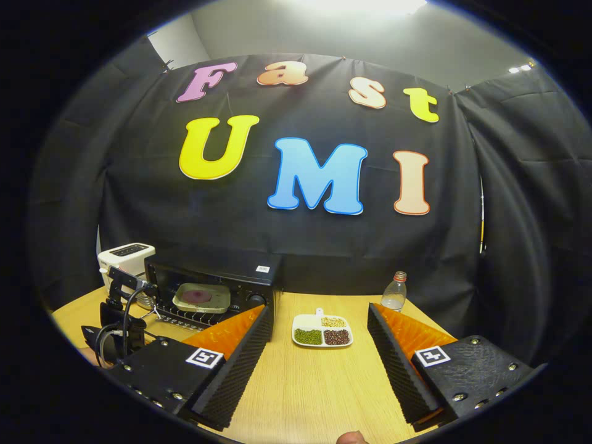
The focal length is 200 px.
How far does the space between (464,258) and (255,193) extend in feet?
3.019

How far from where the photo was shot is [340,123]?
67.0 centimetres

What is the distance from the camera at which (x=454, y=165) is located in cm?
65.3

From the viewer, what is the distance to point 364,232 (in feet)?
2.198

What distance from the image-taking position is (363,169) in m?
0.669

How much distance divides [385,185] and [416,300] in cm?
56.8

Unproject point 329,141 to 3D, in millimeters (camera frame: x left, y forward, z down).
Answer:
(-117, 669, -338)

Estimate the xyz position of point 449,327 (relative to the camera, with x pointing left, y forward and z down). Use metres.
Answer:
(-0.724, 0.606, 0.588)

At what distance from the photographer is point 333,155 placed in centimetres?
66.5

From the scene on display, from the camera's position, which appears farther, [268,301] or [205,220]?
[205,220]

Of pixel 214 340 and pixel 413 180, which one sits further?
pixel 413 180

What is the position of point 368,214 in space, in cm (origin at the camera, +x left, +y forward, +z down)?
(-25.6, 66.9, -2.9)

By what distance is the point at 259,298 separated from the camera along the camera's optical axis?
363mm

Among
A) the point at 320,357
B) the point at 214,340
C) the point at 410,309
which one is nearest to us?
the point at 214,340

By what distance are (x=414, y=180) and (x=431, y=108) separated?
52.2 cm

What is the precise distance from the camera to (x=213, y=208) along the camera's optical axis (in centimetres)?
67.2

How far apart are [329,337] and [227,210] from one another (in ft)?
1.810

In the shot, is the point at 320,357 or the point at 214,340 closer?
the point at 214,340

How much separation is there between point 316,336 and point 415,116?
3.430 feet

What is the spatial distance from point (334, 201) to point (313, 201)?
7.2cm

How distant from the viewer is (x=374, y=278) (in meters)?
0.672

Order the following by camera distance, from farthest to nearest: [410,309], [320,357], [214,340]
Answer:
[410,309] > [320,357] > [214,340]

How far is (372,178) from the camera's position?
66.9cm
